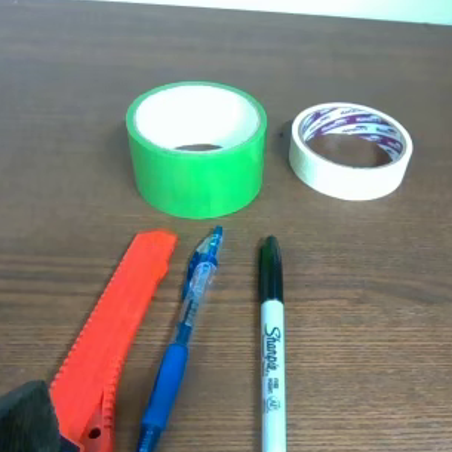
Operator: Looking at the tape roll at (196, 120), how wide is it? [inches]
Robot: Around 3.2 in.
